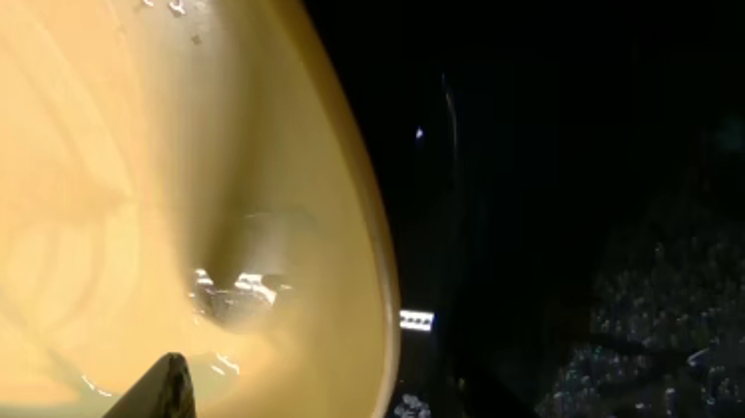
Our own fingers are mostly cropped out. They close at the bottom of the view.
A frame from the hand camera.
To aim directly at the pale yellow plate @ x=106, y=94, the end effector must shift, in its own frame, up.
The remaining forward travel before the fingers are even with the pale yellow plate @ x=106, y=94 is 0.8cm.
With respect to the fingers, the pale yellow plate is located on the left.
